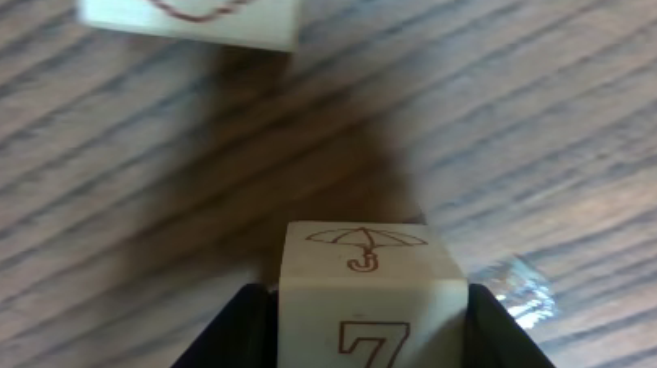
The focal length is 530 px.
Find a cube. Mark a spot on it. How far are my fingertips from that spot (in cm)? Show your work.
Where the fingertips would meet: pixel (347, 315), depth: about 9.5 cm
Cube: pixel (373, 289), depth: about 8.2 cm
Ahead = object depth - fingertip depth = 8.2 - 9.5 = -1.3 cm
Right of the fingertips: about 0.4 cm
Down from the fingertips: about -0.9 cm
Distance = sqrt(ahead^2 + right^2 + down^2) = sqrt((-1.3)^2 + 0.4^2 + (-0.9)^2) = 1.6 cm
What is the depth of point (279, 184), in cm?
11.0
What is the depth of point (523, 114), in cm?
11.2
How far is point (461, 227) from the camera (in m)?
0.114
